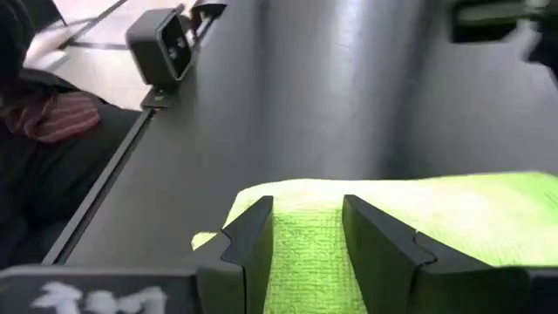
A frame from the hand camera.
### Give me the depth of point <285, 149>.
Around 19.6 centimetres

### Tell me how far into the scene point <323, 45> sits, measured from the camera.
Around 28.3 centimetres

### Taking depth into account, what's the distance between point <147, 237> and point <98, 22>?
Around 270.5 centimetres

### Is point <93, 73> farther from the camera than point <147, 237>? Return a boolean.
True

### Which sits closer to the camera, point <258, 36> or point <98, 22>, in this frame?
Point <258, 36>

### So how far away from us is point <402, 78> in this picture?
Around 24.7 centimetres

